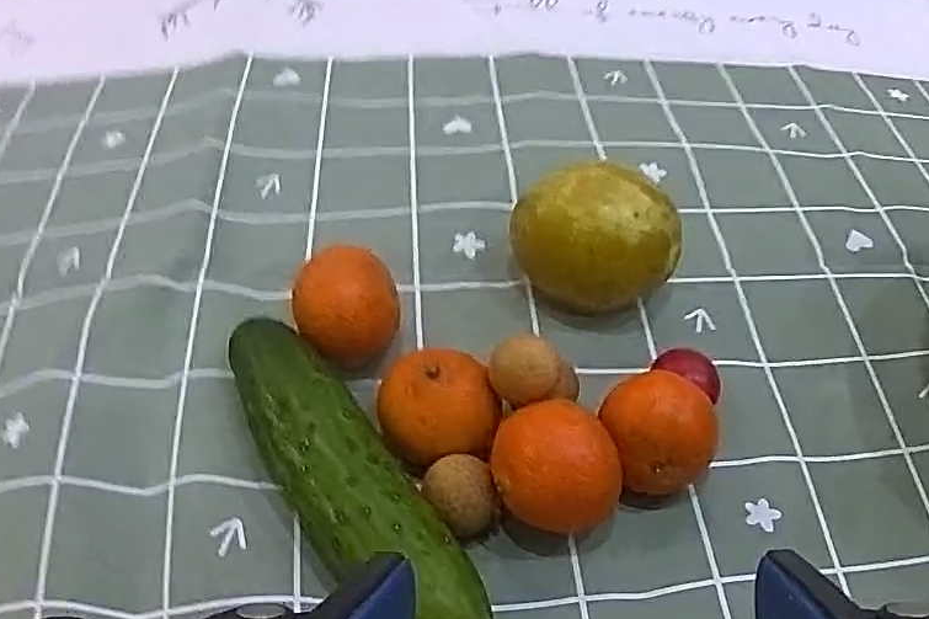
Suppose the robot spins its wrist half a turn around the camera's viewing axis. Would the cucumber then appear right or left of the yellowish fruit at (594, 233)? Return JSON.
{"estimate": "right"}
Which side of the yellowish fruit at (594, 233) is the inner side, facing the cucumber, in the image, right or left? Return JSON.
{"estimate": "left"}
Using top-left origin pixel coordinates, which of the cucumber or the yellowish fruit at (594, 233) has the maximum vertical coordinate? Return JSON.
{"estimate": "the cucumber"}
